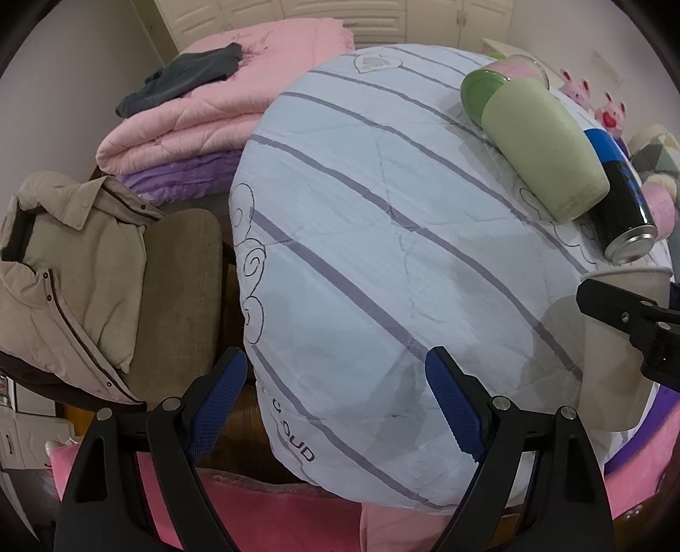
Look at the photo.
whether the spot at pixel (494,355) is farther from the viewer than the spot at pixel (203,199)
Nope

How far does the camera sit from the spot at pixel (507,113)?
132 mm

How far off is the spot at pixel (373,329) from whoever took this picture?
134 mm

Please tell me the depth of the spot at pixel (504,138) as seen from the camera.
148 mm

Looking at this photo, what's the depth of the spot at pixel (410,294)?
139 mm

distance from camera to the spot at pixel (389,262)?
147 mm

